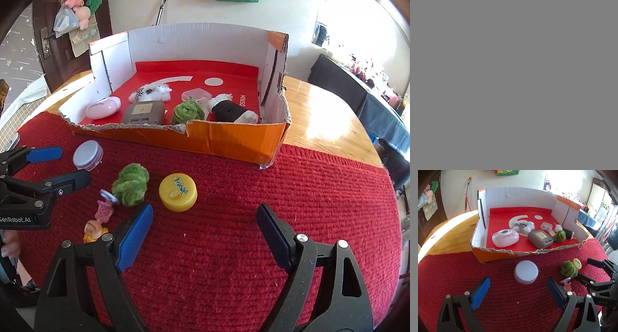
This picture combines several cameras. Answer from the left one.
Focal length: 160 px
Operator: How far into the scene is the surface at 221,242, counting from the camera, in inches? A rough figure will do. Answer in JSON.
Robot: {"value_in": 4}
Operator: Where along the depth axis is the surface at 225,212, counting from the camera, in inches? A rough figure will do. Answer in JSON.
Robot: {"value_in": 5}
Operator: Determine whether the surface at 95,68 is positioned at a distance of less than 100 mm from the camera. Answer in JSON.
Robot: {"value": false}
